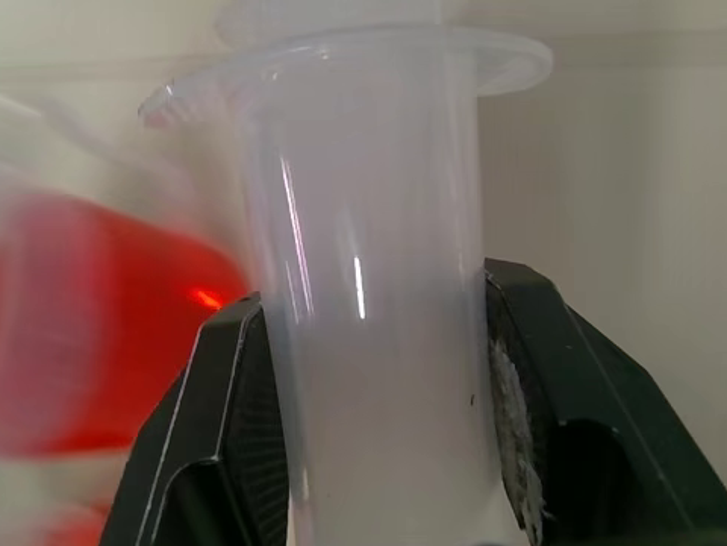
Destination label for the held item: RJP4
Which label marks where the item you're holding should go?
The item should go to the place labelled RJP4.

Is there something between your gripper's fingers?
Yes, there is.

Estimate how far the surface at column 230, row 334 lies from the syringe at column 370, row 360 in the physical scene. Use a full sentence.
The surface at column 230, row 334 lies at a distance from the syringe at column 370, row 360 of about 1.9 centimeters.

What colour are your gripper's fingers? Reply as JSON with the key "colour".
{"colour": "black"}

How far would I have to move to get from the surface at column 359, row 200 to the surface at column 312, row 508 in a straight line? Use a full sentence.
Going straight from the surface at column 359, row 200 to the surface at column 312, row 508 covers 4.4 centimeters.

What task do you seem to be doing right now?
Gripping a translucent plastic tube

